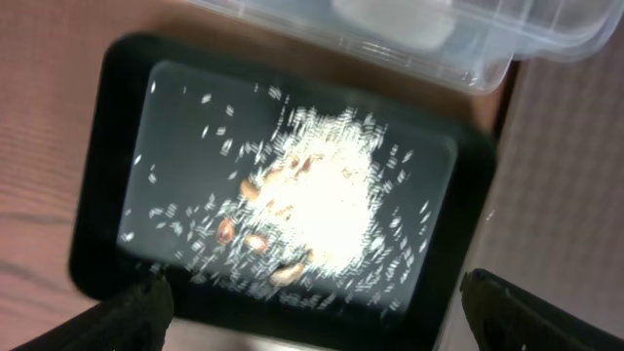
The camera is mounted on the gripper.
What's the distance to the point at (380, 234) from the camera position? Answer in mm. roughly 261 mm
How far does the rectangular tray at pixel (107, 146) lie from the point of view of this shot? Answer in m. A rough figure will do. roughly 0.22 m
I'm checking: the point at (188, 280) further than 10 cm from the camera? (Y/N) Y
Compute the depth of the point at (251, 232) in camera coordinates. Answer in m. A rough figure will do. roughly 0.26 m
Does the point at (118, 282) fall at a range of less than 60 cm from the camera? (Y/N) Y
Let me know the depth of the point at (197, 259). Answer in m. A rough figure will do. roughly 0.26 m
